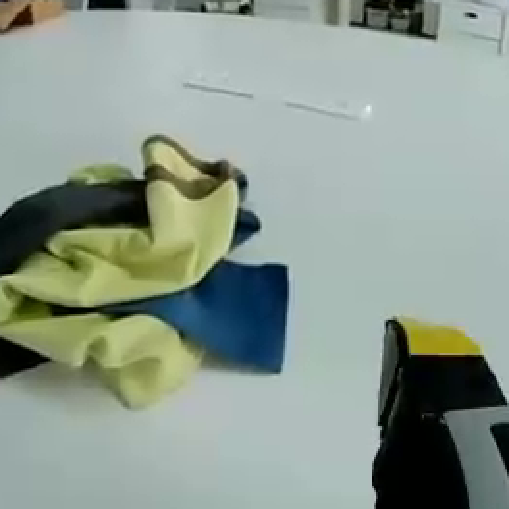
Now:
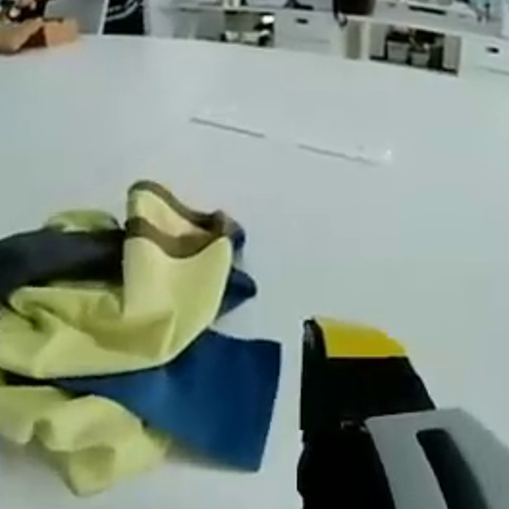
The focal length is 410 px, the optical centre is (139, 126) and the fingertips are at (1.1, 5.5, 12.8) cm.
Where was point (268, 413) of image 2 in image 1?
[283, 324]
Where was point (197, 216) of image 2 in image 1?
[204, 165]
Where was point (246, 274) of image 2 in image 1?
[251, 212]
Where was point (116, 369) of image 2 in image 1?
[150, 294]
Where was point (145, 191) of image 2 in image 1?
[159, 143]
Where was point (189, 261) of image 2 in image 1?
[203, 201]
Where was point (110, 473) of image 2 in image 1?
[157, 382]
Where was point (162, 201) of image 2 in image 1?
[175, 151]
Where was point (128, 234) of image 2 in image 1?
[148, 180]
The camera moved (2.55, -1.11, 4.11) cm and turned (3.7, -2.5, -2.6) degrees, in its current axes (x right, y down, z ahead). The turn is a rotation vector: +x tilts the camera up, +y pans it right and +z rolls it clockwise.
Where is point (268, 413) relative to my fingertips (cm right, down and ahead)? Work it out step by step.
In image 1: (283, 324)
Lens distortion: too large to triangulate
Depth by eye ≈ 17.7 cm
Right of the camera ≈ 7.1 cm
Down from the camera ≈ 15.8 cm
Offset = (right, down, depth) − fingertips = (7.1, 15.8, 17.7) − (1.1, 5.5, 12.8) = (6.0, 10.3, 4.9) cm
Between the fingers? no
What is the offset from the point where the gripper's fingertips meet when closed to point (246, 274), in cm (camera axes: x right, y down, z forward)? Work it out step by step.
In image 1: (251, 212)
Lens distortion: too large to triangulate
Depth by eye ≈ 28.8 cm
Right of the camera ≈ 8.0 cm
Down from the camera ≈ 11.1 cm
Offset = (right, down, depth) − fingertips = (8.0, 11.1, 28.8) − (1.1, 5.5, 12.8) = (6.9, 5.6, 16.0) cm
Between the fingers? no
